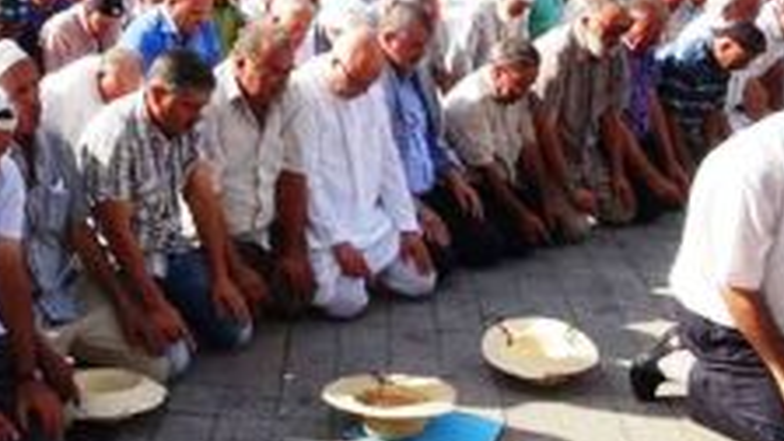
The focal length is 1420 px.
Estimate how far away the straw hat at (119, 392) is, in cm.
479.3
